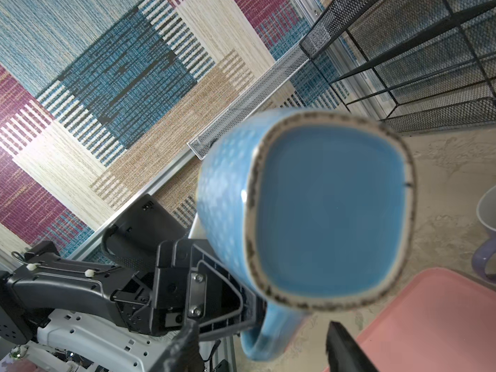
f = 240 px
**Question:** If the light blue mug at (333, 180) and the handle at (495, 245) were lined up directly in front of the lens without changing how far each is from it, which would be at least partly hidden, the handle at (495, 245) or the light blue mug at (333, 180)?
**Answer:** the handle

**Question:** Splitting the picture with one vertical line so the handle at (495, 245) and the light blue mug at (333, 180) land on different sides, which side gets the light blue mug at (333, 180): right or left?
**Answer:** left

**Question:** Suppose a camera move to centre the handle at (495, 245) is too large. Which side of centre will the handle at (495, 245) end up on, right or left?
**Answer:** left

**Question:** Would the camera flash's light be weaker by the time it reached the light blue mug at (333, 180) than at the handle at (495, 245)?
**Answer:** no

